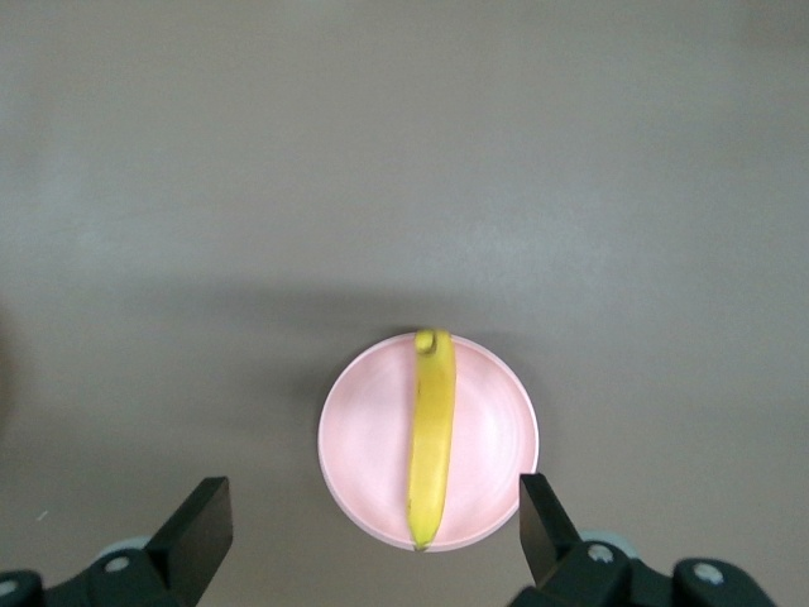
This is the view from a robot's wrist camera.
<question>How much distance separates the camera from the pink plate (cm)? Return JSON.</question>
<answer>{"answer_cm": 45.2}</answer>
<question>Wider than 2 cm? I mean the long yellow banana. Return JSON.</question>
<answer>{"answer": true}</answer>
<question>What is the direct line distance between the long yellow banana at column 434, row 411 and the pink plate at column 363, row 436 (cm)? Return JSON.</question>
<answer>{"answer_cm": 8.8}</answer>
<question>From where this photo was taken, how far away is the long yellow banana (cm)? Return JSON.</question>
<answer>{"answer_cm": 40.2}</answer>
